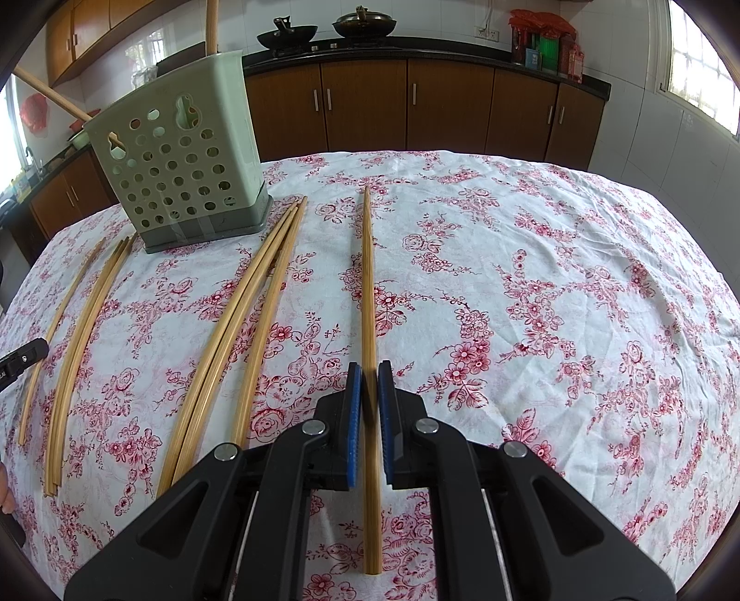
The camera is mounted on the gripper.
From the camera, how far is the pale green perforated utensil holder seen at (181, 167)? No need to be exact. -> approximately 15 cm
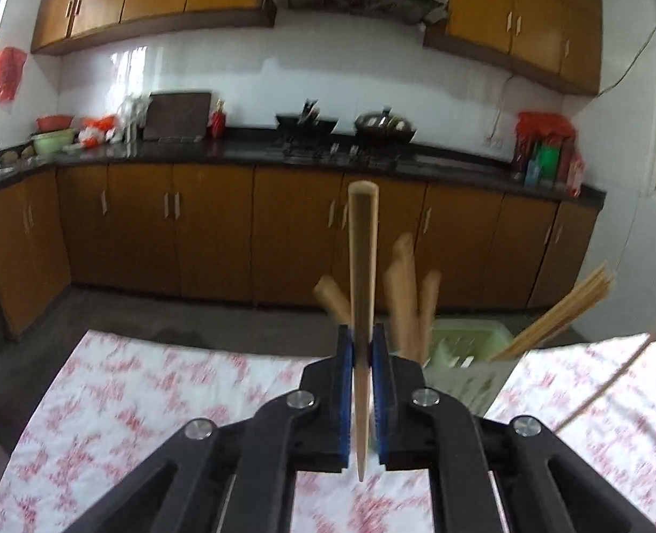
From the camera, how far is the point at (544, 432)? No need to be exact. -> approximately 6 cm
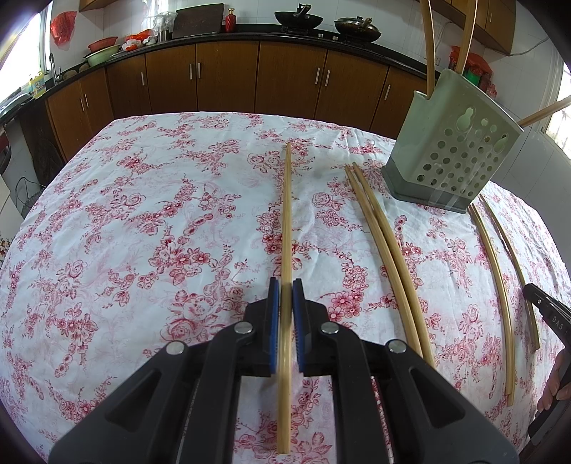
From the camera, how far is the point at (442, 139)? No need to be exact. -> approximately 14 cm
